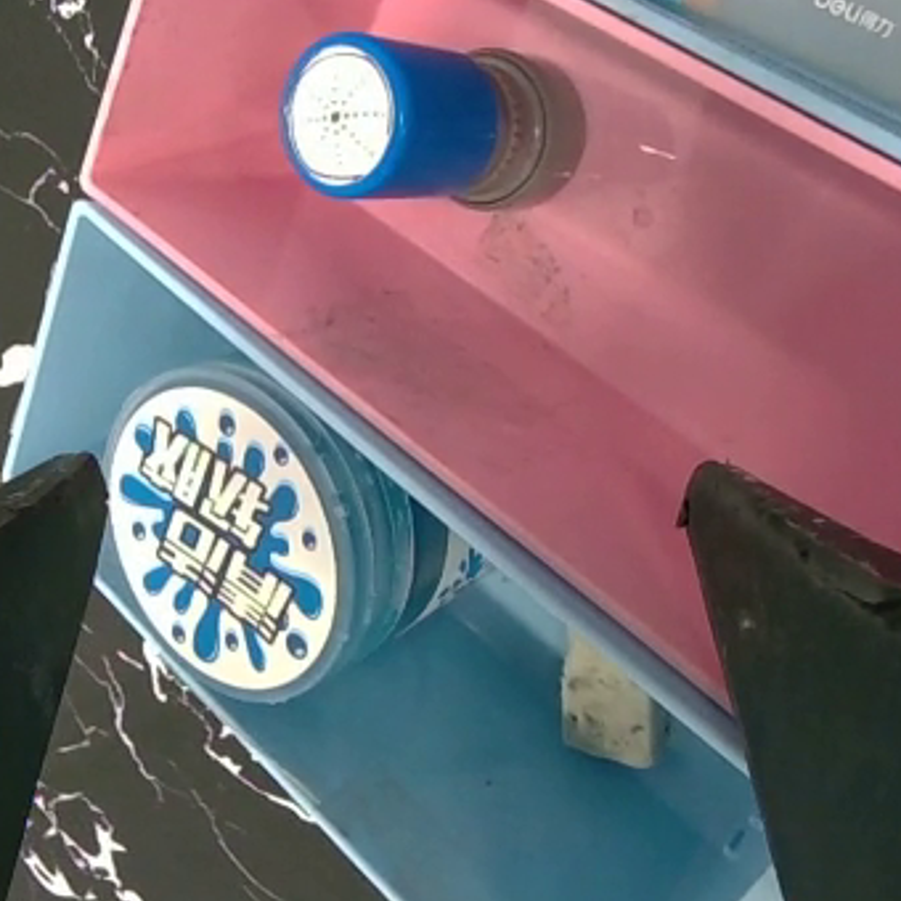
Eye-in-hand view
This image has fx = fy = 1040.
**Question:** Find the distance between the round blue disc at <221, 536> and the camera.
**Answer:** Estimated at 190 millimetres.

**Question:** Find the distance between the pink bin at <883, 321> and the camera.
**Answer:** Estimated at 189 millimetres.

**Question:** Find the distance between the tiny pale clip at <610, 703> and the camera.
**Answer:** Estimated at 216 millimetres.

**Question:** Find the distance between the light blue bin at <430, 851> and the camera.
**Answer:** Estimated at 192 millimetres.

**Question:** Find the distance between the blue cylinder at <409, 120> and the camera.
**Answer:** Estimated at 167 millimetres.

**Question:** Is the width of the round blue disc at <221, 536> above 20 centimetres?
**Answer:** No.

